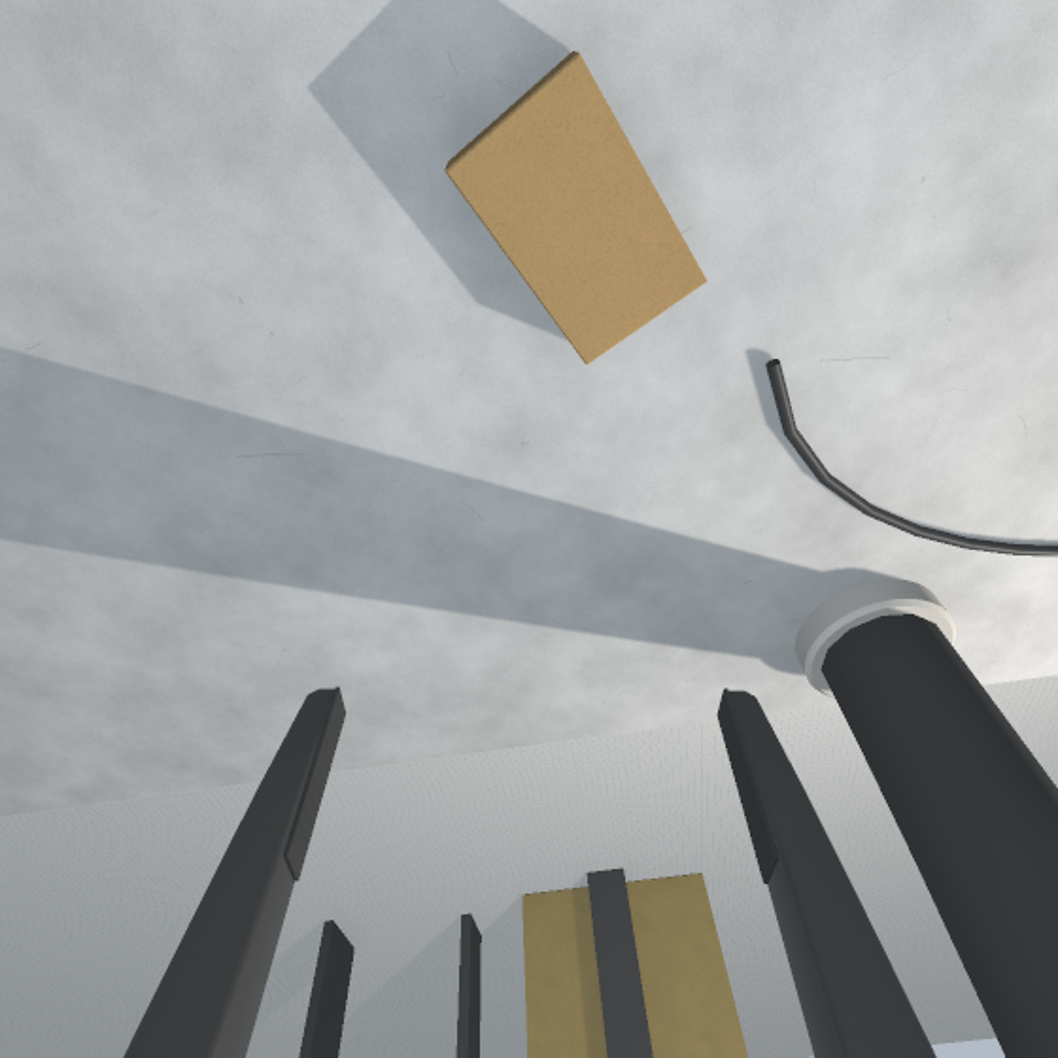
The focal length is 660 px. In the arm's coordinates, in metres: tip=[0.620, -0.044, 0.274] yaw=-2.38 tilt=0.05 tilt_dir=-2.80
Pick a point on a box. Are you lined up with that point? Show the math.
Box: at (577, 210)
Spot straight below the gripper: (506, 270)
Error right in the picture ≈ 0.027 m
Error up in the picture ≈ 0.027 m
Picture right, in the arm's axes = (cos(yaw), sin(yaw)) = (cos(-2.38), sin(-2.38)) = (-0.724, -0.690)
Picture up, in the arm's axes = (-sin(yaw), cos(yaw)) = (0.690, -0.724)
Move = error right · picture right + error up · picture up = 0.027 · (-0.724, -0.690) + 0.027 · (0.690, -0.724) = (-0.001, -0.038) m
Goal = tip + move = (0.620, -0.044) + (-0.001, -0.038) = (0.619, -0.082) m
Length of the move = √((-0.001)² + (-0.038)²) = 0.038 m
Lined up (within 0.02 m)? 0.038 ≥ 0.02, so no
